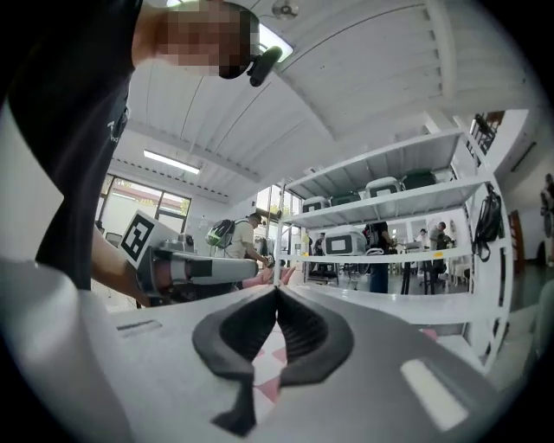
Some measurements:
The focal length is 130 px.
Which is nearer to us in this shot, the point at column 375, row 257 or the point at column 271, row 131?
the point at column 375, row 257
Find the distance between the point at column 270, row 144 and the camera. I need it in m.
2.09 m
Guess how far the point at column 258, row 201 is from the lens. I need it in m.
5.26 m
